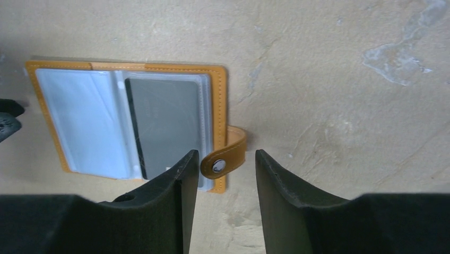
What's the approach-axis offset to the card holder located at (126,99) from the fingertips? 1.7 inches
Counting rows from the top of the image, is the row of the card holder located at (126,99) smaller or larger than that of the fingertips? smaller
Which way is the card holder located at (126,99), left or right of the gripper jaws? left
